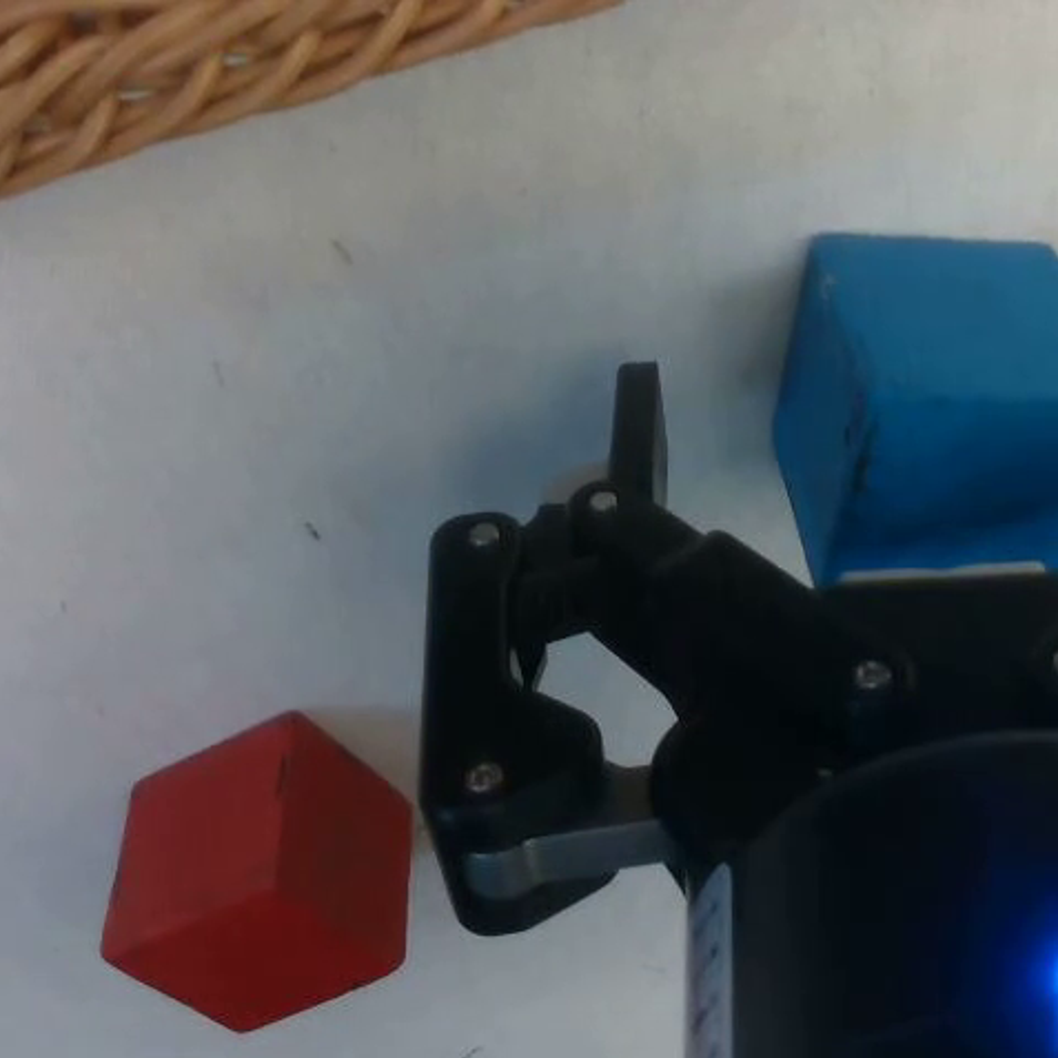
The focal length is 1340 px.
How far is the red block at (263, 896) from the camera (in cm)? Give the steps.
True size: about 6.6 cm
Edge pixels: (199, 755), (312, 1005)
Size in the image = sqrt((312 - 199)^2 + (1005 - 755)^2) = 274 px
Distance = focal length * true size / size in the image = 1340 * 6.6 / 274 = 32.3 cm
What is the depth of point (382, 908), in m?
0.327
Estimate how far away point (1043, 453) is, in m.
0.229
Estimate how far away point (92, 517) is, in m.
0.278
